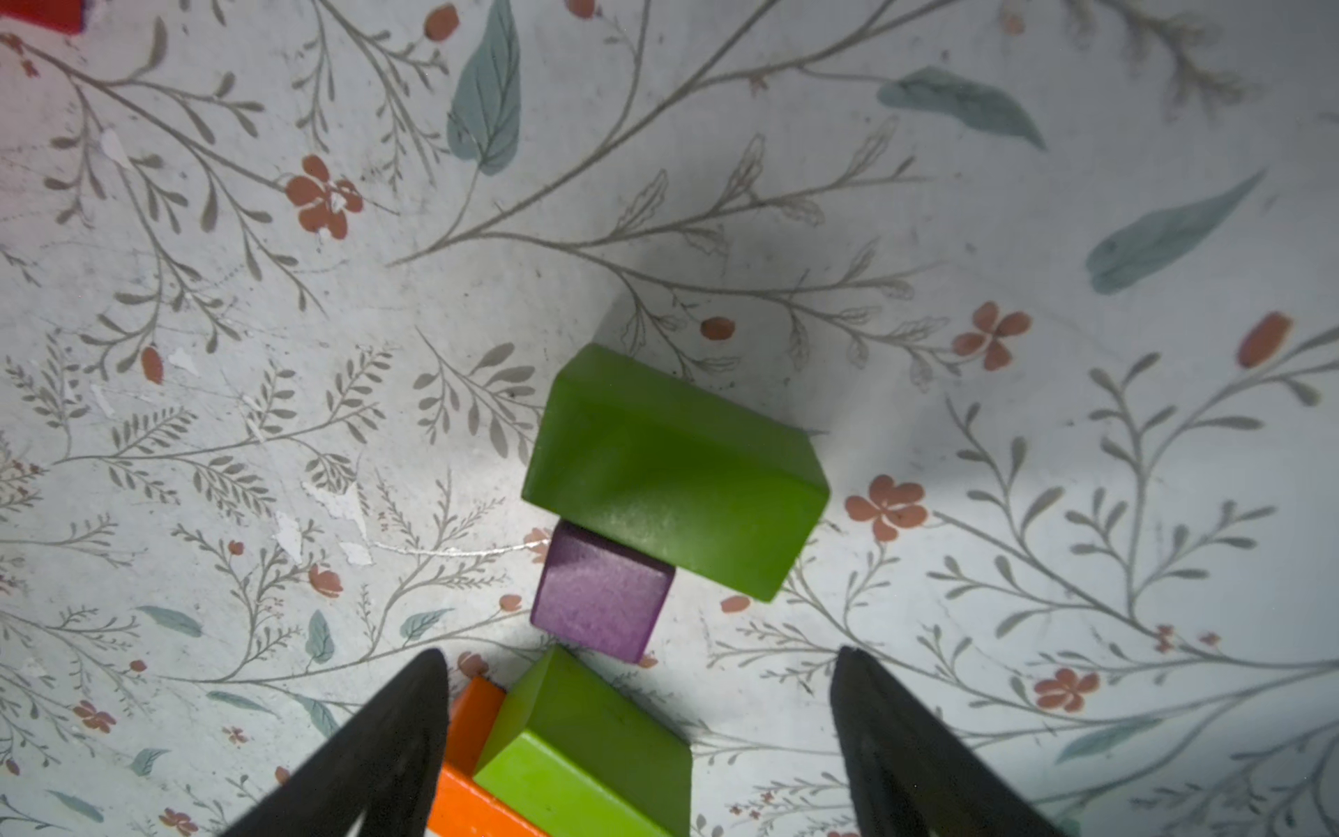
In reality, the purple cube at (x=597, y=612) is 2.9 centimetres wide.
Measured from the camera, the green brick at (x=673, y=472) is 9.7 centimetres away.
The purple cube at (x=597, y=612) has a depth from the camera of 11.2 centimetres.
